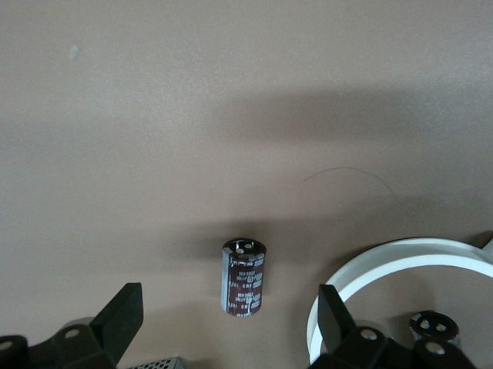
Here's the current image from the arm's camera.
What distance lies between the electrolytic capacitor and the tips of the gripper? No need to be exact. Don't use digits. Three centimetres
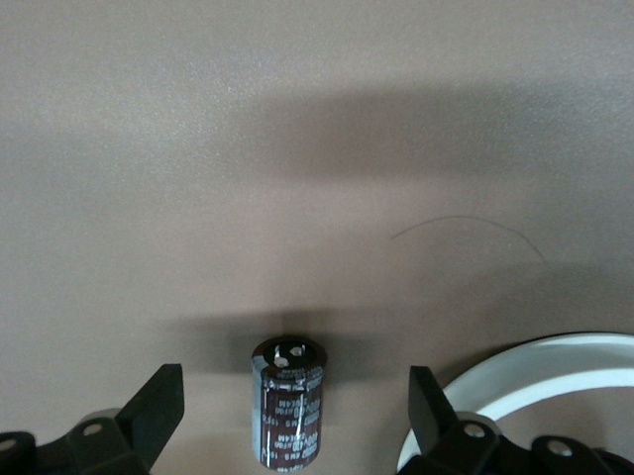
What distance lies between the dark brown electrolytic capacitor and the tips of the gripper? No need to be exact. Don't use digits. Two centimetres
